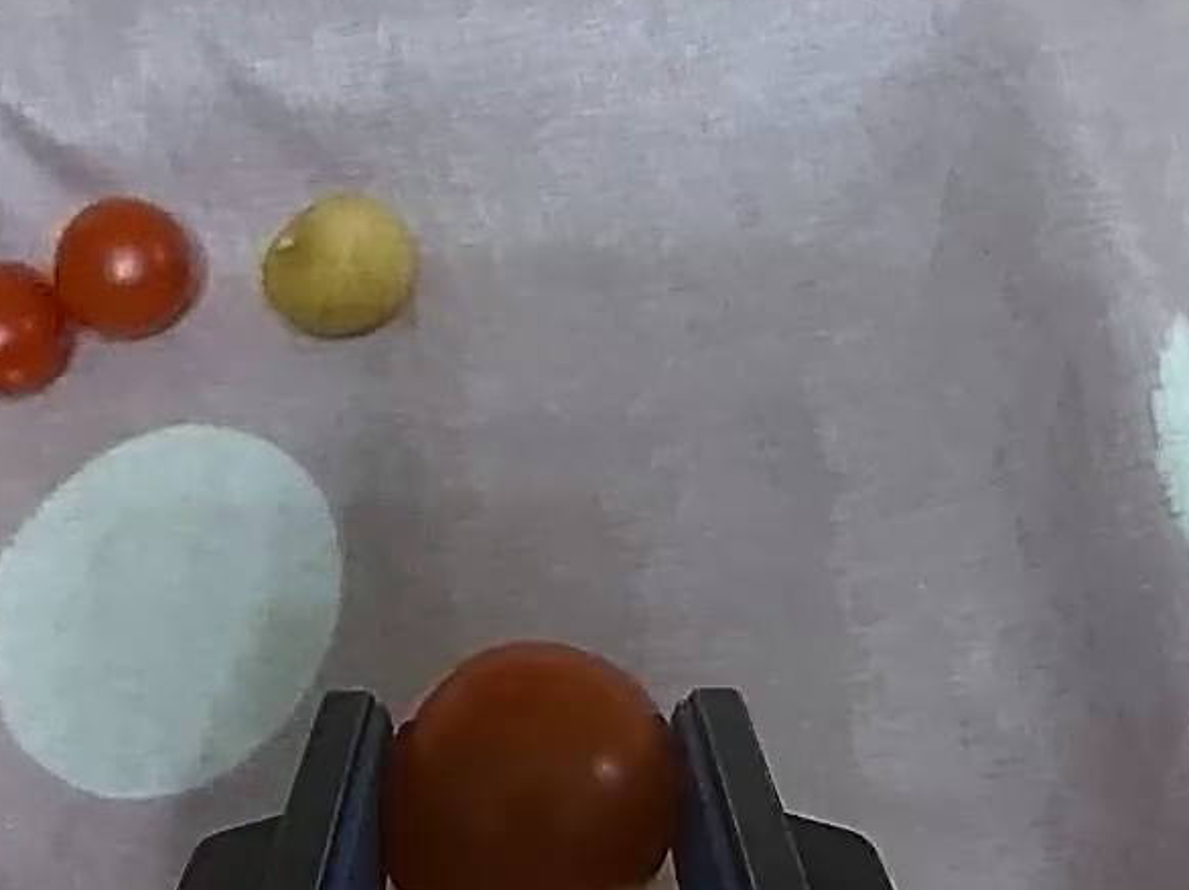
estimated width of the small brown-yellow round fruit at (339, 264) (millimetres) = 27
